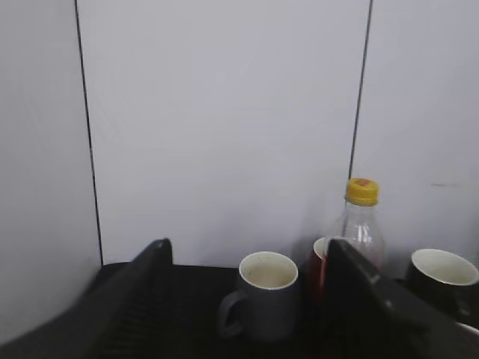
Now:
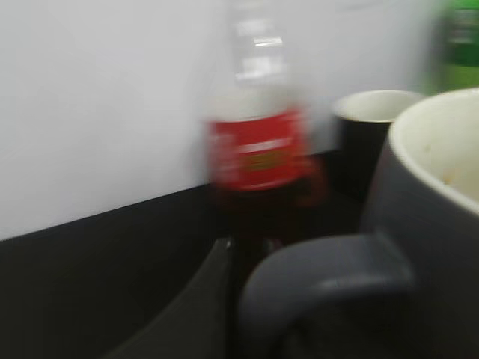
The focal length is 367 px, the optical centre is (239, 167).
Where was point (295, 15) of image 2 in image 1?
[379, 181]
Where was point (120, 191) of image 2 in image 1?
[229, 258]
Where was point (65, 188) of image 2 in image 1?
[198, 246]
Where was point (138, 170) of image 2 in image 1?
[245, 248]
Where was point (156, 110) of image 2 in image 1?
[270, 215]
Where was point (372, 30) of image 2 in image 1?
[434, 202]
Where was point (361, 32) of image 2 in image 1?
[425, 202]
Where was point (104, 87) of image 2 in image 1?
[244, 194]
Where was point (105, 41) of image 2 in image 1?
[255, 170]
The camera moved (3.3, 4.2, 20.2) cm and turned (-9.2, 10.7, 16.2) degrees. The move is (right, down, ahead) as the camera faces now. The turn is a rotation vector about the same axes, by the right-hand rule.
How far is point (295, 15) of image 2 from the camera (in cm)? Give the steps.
In image 1: (379, 181)
Lens distortion: small
Without the rotation = (379, 181) rotated by (9.2, -10.7, -16.2) degrees = (297, 94)
Shift in y = 94 − 15 = 79 px
Pixels from centre = 94 − 167 = -73 px
Depth = (focal length × move down − pixels from centre × move ahead) ÷ shift = (367 × 4.2 − (-73) × 20.2) ÷ 79 = (1541.4 − (-1474.6)) ÷ 79 = 3016 ÷ 79 = 38.2 cm
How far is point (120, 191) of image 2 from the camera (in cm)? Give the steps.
In image 1: (229, 258)
Lens distortion: small
Without the rotation = (229, 258) rotated by (9.2, -10.7, -16.2) degrees = (179, 208)
Shift in x = 179 − 120 = 59 px
Pixels from centre = 179 − 239 = -60 px
Depth = (focal length × move right − pixels from centre × move ahead) ÷ shift = (367 × 3.3 − (-60) × 20.2) ÷ 59 = (1211.1 − (-1212)) ÷ 59 = 2423.1 ÷ 59 = 41.1 cm
